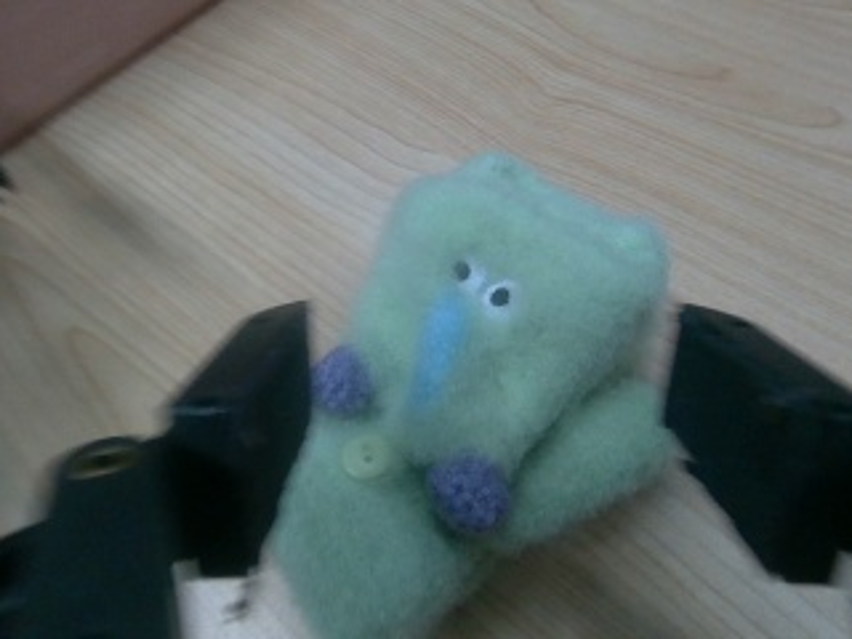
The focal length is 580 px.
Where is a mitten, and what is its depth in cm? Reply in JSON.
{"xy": [496, 331], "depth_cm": 12.4}
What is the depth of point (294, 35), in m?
0.26
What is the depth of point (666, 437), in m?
0.13
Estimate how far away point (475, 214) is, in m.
0.13
